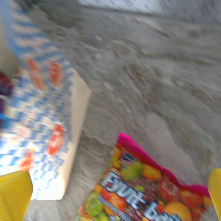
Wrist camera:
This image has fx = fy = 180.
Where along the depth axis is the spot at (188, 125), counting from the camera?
The z-distance from the camera to the spot at (188, 125) is 40.0 centimeters.
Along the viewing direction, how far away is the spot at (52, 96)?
Seen from the camera, the spot at (52, 96) lies at a depth of 27.5 centimeters.
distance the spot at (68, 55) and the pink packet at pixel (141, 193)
The 3D distance between the spot at (68, 55) and the pink packet at pixel (141, 193) comes to 44.3 centimeters.
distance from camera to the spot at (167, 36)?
The distance between the lens and the spot at (167, 36) is 50.5 centimeters.
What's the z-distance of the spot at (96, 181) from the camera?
The range from the camera to the spot at (96, 181) is 40.0 centimeters.
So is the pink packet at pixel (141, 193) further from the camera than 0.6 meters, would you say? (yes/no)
no
